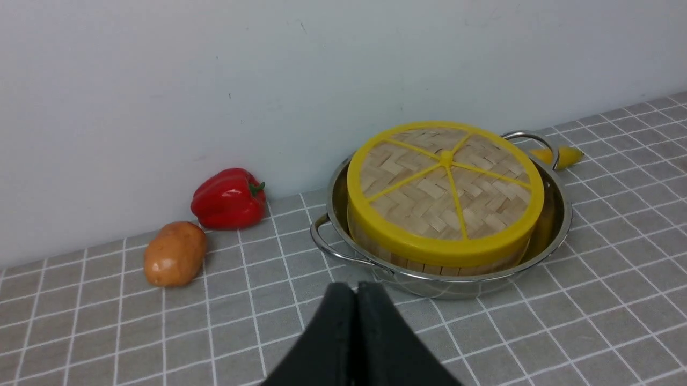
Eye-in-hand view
Operator: What's the straight distance from the surface at (257,312) over to the surface at (395,200) (m)? Digits only.
Robot: 0.198
Operator: Can you tell me which is farther away, the surface at (395,200) or the surface at (41,254)?
Robot: surface at (41,254)
Operator: Straight-line distance, the surface at (141,91) to the surface at (113,81) (m)? Digits only.
Robot: 0.029
